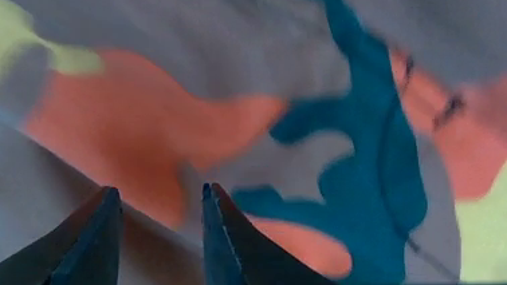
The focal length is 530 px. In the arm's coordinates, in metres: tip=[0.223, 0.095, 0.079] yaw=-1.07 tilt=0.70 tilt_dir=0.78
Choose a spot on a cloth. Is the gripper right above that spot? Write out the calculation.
Cloth: at (149, 118)
Spot straight below the gripper: (187, 165)
Gap right in the image ≈ -0.011 m
Gap up in the image ≈ 0.017 m
Image right, in the arm's axes = (cos(yaw), sin(yaw)) = (cos(-1.07), sin(-1.07)) = (0.480, -0.877)
Image up, in the arm's axes = (-sin(yaw), cos(yaw)) = (0.877, 0.480)
Move = gap right · image right + gap up · image up = -0.011 · (0.480, -0.877) + 0.017 · (0.877, 0.480) = (0.010, 0.018) m
Goal = tip + move = (0.223, 0.095) + (0.010, 0.018) = (0.233, 0.113) m
Length of the move = √(0.010² + 0.018²) = 0.021 m
Lined up (within 0.02 m)? 0.021 ≥ 0.02, so no
